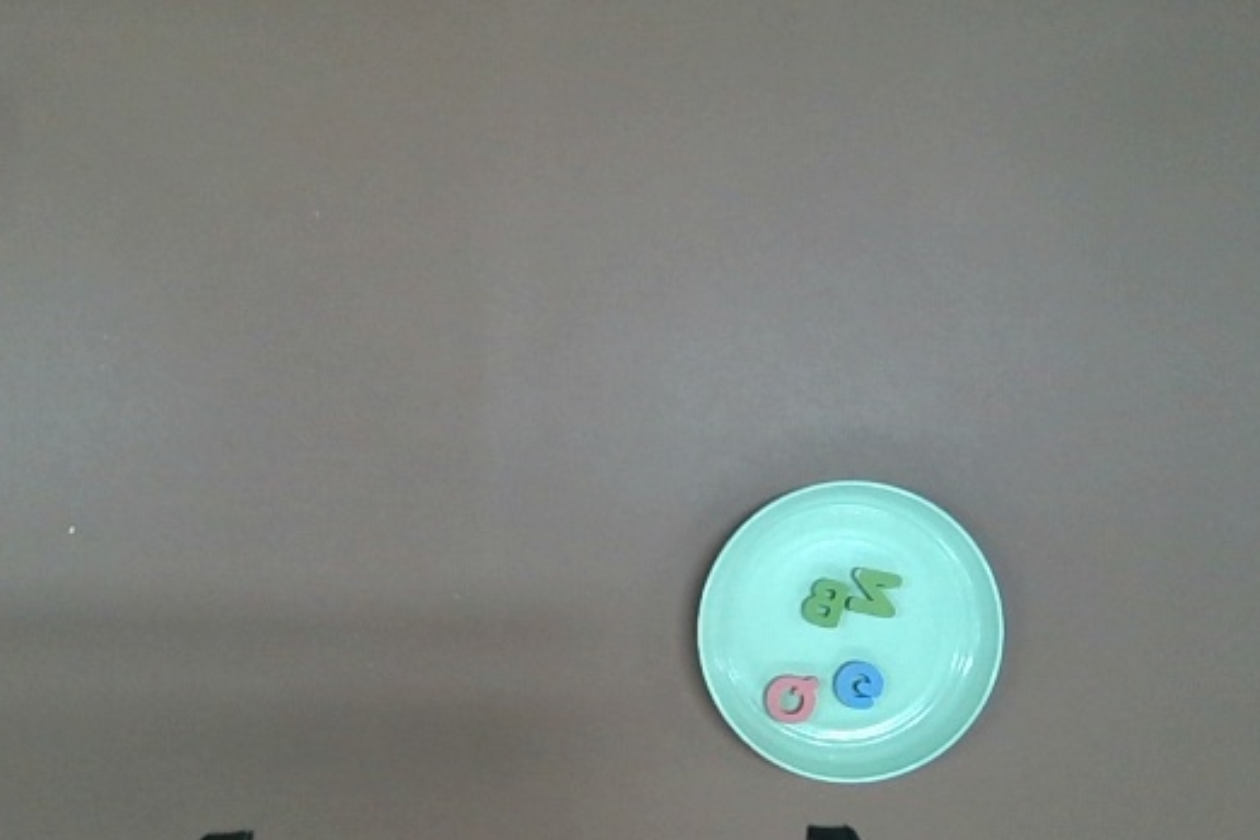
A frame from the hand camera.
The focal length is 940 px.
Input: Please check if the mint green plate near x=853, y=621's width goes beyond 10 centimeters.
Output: Yes.
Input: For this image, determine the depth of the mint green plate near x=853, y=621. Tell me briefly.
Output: Looking through the camera, the mint green plate near x=853, y=621 is about 0.630 meters away.
